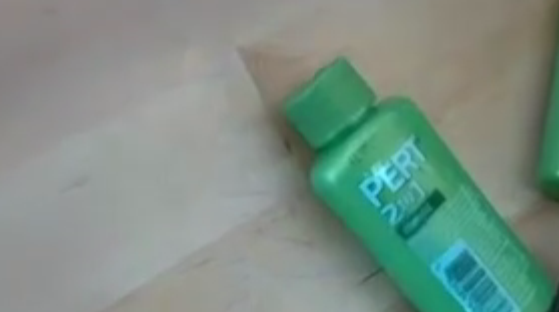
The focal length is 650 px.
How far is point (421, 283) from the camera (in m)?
0.186
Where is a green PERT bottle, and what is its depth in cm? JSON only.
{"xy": [391, 183], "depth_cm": 17.9}
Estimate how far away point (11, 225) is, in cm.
16.1
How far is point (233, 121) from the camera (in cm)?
18.6
